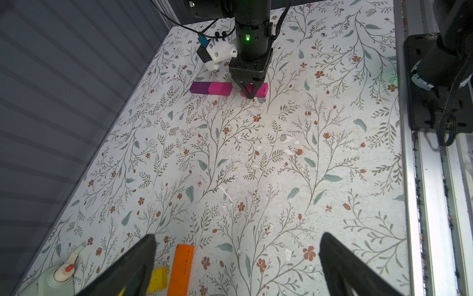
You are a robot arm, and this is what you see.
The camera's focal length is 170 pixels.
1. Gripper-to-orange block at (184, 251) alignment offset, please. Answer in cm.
left 8.9 / down 19.1
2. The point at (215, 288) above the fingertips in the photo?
no
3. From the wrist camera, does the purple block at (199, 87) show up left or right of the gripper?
left
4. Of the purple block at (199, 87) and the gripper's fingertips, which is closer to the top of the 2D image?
the purple block at (199, 87)
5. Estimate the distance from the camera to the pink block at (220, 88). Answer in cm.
41.8
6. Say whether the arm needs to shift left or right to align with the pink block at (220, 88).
left
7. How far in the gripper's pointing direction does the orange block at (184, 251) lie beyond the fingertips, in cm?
11.7
